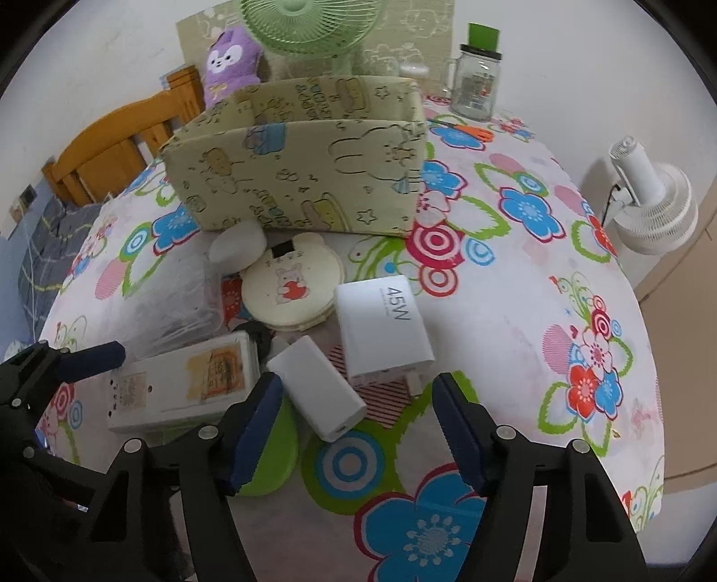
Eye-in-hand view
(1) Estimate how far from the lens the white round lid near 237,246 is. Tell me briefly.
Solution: Somewhere near 7.4in.
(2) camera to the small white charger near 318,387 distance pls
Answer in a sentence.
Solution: It's 4.7in away.
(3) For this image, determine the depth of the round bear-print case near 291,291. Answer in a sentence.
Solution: Its depth is about 7.1in.
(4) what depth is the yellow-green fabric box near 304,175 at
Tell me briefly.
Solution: Estimated at 6.5in.
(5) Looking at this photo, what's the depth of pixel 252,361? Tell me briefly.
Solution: 5.5in.
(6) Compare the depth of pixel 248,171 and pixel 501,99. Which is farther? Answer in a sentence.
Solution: Pixel 501,99 is further away.
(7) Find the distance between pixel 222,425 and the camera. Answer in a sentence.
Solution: Its depth is about 3.0in.
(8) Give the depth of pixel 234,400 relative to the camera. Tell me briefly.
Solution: 4.8in, roughly.
